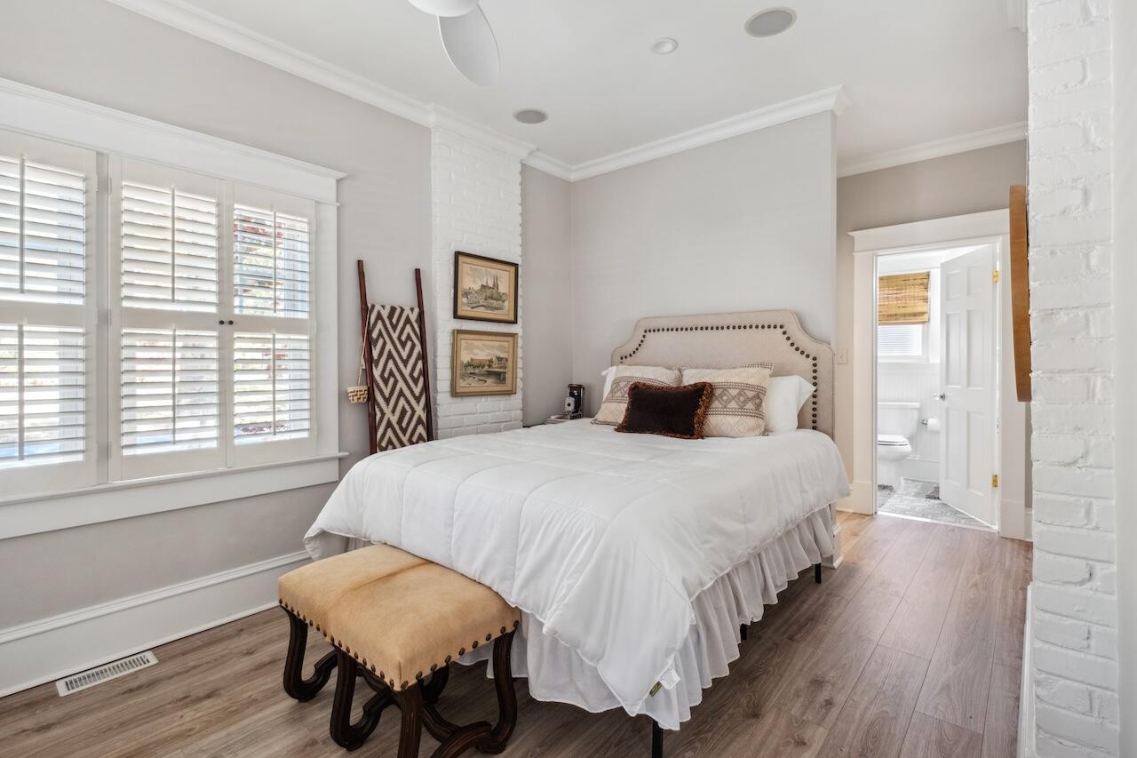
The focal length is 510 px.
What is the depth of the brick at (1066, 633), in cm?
123.5
